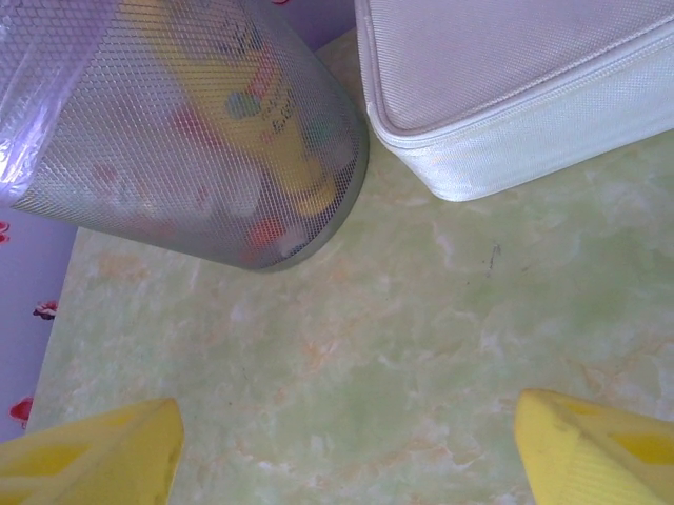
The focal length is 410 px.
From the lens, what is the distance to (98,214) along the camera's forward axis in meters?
0.26

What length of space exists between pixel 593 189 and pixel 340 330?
0.21 meters

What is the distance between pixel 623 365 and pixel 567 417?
0.19 metres

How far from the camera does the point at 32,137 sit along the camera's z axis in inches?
7.99

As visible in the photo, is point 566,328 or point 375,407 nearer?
point 566,328

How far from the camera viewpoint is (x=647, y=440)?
7.0 cm

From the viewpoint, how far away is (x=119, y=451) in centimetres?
7.1

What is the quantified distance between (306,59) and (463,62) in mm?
122

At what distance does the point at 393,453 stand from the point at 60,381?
57.5 centimetres

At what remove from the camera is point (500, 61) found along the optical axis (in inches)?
8.74

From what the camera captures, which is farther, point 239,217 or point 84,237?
point 84,237

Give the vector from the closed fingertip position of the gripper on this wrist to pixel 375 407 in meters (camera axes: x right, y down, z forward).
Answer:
(0.025, 0.079, 0.212)

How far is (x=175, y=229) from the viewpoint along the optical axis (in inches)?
11.85

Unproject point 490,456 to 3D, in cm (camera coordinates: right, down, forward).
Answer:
(9.2, 12.5, 25.0)

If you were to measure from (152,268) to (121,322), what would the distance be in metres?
0.09

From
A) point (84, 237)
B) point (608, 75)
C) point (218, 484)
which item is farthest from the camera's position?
point (84, 237)

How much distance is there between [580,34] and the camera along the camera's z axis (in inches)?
7.83

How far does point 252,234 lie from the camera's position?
0.33 m

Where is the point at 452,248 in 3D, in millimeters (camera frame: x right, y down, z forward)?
(84, -3, 306)

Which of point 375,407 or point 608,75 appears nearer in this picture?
point 608,75

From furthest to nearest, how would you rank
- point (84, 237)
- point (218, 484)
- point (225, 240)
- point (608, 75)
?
point (84, 237) > point (218, 484) > point (225, 240) > point (608, 75)

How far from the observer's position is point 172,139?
235 millimetres

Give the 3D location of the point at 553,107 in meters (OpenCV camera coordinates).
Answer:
(0.113, -0.077, 0.215)

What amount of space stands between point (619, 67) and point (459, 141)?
81 mm

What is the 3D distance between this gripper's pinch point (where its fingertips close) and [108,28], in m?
0.20

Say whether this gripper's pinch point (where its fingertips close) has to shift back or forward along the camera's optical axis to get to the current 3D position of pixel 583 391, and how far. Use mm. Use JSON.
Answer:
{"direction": "forward", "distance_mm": 139}

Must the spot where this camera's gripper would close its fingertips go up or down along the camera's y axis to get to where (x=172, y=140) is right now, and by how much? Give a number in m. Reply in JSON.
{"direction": "up", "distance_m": 0.102}
